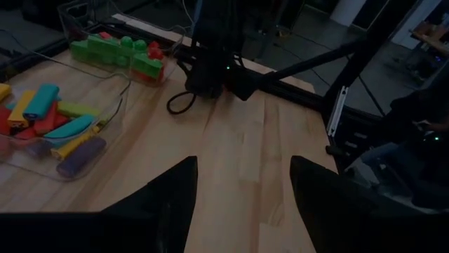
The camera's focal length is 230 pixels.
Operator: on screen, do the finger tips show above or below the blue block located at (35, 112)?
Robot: Below.
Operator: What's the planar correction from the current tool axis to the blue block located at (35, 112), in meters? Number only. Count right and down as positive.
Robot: [-0.31, 0.04]
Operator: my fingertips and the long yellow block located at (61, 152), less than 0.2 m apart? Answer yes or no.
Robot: No.
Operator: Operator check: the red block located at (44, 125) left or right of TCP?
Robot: left
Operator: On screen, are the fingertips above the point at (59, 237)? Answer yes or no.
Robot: Yes.
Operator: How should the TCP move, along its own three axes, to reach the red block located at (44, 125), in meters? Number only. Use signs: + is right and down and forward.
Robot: [-0.30, 0.06, 0.24]
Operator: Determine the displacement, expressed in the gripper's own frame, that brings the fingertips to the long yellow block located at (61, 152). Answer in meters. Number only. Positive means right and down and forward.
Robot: [-0.26, 0.10, 0.21]
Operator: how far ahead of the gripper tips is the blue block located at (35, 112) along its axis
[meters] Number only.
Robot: 0.24
